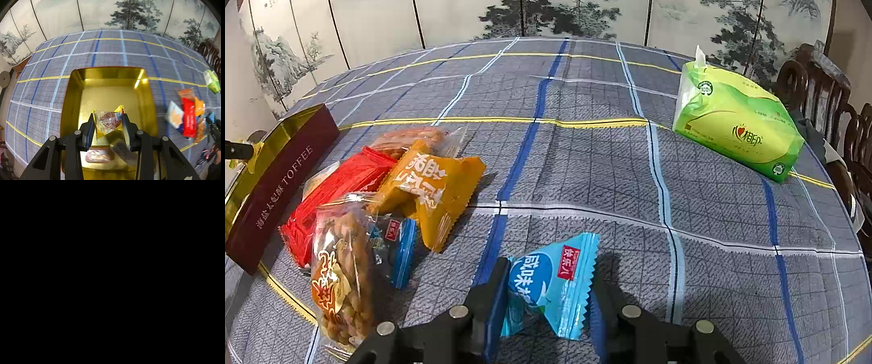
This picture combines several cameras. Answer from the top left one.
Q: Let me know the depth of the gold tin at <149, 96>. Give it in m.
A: 0.173m
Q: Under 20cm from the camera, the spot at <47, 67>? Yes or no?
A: no
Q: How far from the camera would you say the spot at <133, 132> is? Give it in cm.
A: 7.7cm
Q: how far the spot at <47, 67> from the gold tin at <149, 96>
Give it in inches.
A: 14.7in
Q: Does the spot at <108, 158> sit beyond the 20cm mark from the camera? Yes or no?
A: no
